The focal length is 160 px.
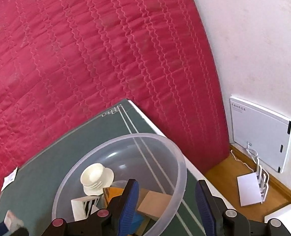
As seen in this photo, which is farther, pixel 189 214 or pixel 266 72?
pixel 266 72

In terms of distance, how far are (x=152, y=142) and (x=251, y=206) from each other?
0.798 meters

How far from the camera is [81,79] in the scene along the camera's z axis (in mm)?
610

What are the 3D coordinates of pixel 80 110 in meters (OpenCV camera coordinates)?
(-0.283, -0.038, 0.642)

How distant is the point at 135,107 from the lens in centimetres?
52.3

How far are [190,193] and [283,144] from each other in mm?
644

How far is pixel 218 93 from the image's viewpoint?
817 mm

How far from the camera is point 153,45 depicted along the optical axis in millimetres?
648

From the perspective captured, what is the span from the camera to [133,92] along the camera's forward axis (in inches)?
26.98

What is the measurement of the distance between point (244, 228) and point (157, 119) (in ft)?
2.282

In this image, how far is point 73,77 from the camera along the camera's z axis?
1.956ft

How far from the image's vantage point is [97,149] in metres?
0.294

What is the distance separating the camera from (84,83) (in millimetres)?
619

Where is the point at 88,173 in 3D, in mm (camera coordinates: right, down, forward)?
(-102, 94, 251)

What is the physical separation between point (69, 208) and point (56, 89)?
0.527 meters

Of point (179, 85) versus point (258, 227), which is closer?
point (258, 227)

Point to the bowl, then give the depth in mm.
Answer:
(180,173), 166 mm

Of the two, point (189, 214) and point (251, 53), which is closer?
point (189, 214)
